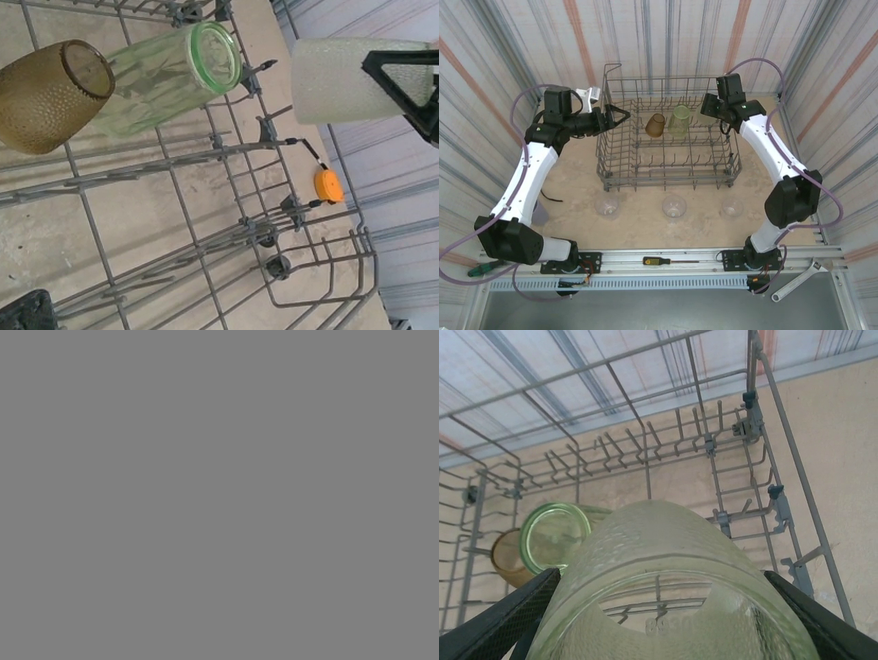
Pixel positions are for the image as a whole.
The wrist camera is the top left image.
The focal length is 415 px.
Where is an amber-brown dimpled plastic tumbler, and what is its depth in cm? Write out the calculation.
Position in the image: (44, 97)
Endpoints: (22, 56), (74, 134)
Size in pixels = sqrt((74 - 22)^2 + (134 - 56)^2) = 94 px
Real size ≈ 6.6 cm
Distance from the camera = focal length * real size / size in pixels = 415 * 6.6 / 94 = 29.1 cm
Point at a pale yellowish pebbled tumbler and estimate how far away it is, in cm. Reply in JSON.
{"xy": [347, 81], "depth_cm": 34.7}
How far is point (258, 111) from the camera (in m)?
0.679
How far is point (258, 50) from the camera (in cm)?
73.8
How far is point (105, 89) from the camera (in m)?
0.316
